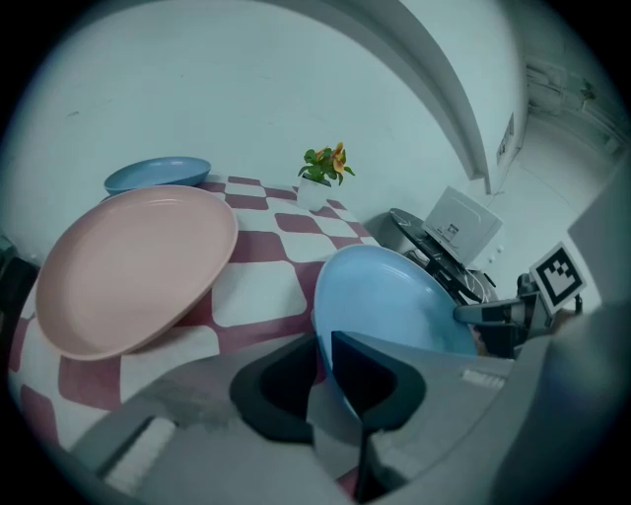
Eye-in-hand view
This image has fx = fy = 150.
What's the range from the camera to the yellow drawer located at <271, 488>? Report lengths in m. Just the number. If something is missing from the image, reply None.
None
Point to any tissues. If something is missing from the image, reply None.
None
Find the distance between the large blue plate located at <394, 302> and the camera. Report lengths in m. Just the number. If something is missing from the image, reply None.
0.196
